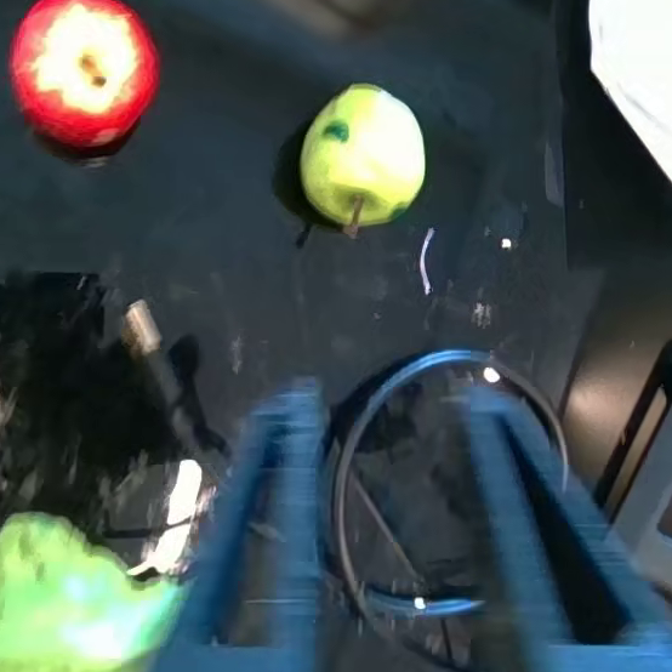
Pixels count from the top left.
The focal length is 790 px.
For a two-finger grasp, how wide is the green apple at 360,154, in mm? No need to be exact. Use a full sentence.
The real-world width of the green apple at 360,154 is close to 35 millimeters.
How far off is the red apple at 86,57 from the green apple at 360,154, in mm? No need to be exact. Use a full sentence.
The Euclidean distance from the green apple at 360,154 to the red apple at 86,57 measures 73 millimeters.
